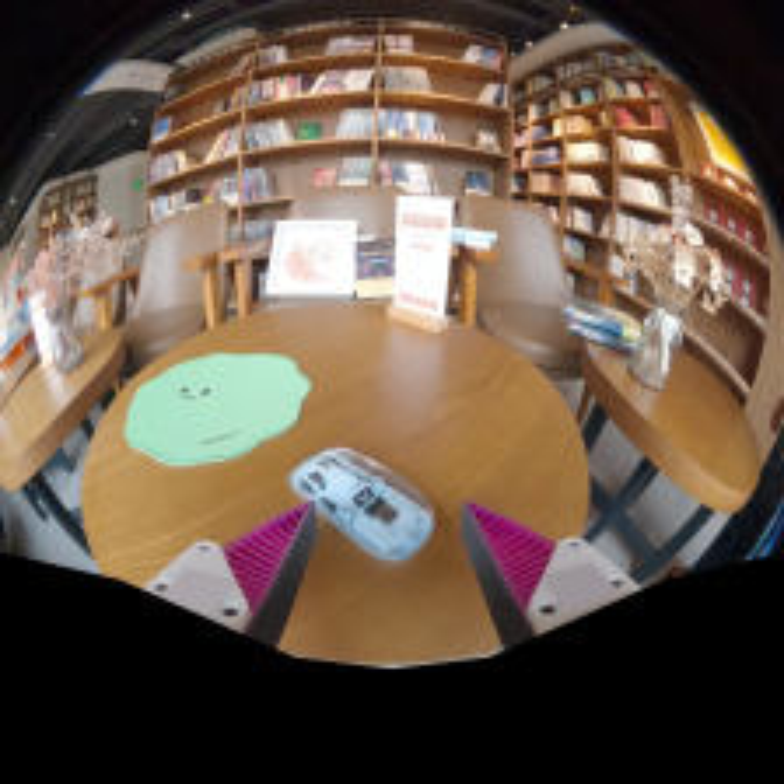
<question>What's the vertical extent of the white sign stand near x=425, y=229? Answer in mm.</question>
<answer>~206 mm.</answer>
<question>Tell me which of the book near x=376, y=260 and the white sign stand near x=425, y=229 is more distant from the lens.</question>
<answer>The book.</answer>
